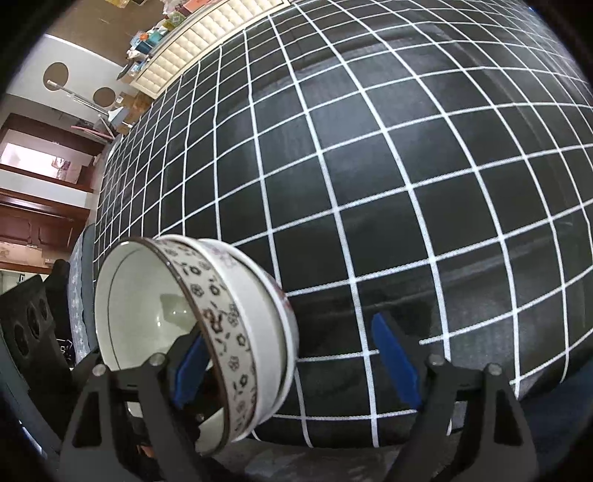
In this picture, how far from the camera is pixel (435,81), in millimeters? Roughly 121 mm from the viewpoint.
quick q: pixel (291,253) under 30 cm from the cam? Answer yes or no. Yes
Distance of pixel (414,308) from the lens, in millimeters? It's roughly 119 mm from the lens.
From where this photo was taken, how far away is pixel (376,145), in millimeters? It's 140 mm away.
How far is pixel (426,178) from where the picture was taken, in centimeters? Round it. Depth: 12 cm.
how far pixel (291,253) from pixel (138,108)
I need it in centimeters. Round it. Roughly 192 cm in a straight line.
